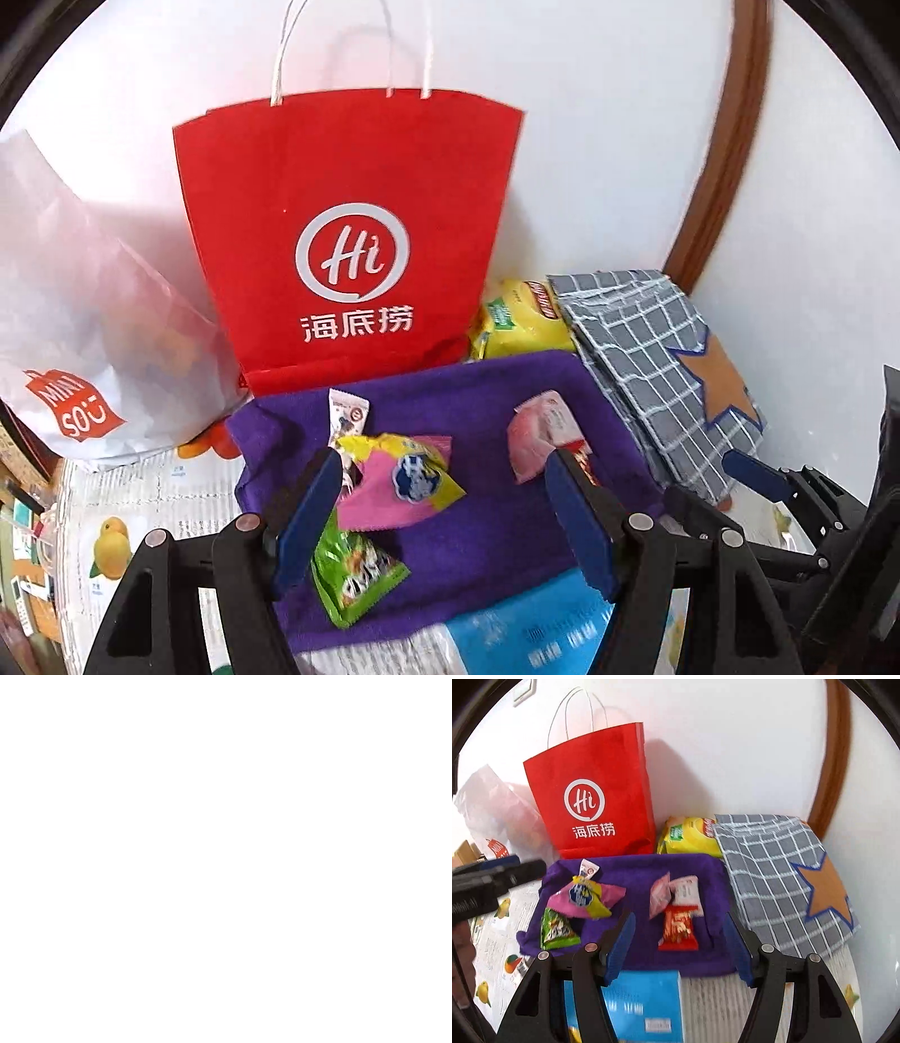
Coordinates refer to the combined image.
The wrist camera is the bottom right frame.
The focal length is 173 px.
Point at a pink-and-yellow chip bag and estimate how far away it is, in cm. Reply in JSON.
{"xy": [589, 899], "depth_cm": 22.4}
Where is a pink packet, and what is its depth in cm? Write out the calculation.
Position in the image: (659, 897)
Edge pixels: (650, 895), (671, 896)
Size in pixels = sqrt((671 - 650)^2 + (896 - 895)^2) = 21 px
True size: about 3.3 cm
Depth = focal length * true size / size in pixels = 173 * 3.3 / 21 = 27.2 cm
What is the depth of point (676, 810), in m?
0.40
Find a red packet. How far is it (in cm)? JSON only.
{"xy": [679, 928], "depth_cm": 23.3}
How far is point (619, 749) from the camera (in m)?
0.19
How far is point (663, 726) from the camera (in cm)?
26.1
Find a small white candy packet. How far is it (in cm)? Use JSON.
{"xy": [588, 870], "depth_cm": 30.6}
